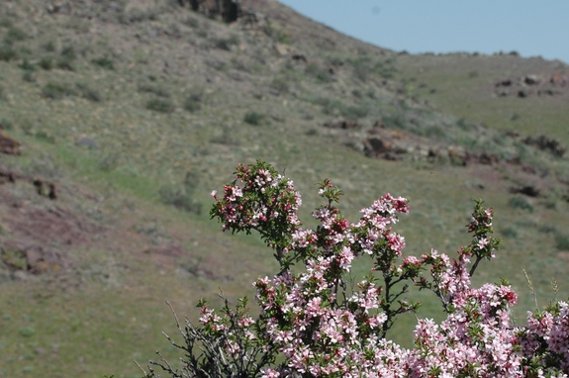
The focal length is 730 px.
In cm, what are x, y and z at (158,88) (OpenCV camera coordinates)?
(-461, -369, 2721)

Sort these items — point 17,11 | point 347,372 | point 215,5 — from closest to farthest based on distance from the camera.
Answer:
point 347,372 < point 17,11 < point 215,5

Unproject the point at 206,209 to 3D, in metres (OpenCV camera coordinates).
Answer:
(-2.08, 0.54, 19.68)

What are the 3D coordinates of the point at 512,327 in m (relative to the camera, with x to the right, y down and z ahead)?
(1.29, 0.78, 4.12)

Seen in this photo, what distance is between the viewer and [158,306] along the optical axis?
13271 mm

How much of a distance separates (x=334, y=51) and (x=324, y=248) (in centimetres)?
6047

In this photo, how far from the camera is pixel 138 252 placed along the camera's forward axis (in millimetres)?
15263

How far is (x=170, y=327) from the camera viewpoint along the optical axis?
1259 cm

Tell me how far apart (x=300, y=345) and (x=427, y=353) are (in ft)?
1.98

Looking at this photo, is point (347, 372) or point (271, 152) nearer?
point (347, 372)

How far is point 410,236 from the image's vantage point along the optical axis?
63.1ft

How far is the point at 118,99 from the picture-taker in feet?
82.3

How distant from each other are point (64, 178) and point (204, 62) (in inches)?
638

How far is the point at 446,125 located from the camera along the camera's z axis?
3860 centimetres

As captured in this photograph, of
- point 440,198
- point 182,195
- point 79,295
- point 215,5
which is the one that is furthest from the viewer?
point 215,5

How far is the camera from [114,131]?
880 inches

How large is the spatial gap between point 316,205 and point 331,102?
46.7 feet

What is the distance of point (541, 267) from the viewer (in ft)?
61.4

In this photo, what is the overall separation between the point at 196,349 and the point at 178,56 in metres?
23.8

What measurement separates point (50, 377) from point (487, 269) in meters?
11.2

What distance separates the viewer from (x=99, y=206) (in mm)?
16785

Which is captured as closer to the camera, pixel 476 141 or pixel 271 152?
pixel 271 152

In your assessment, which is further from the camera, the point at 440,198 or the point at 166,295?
the point at 440,198
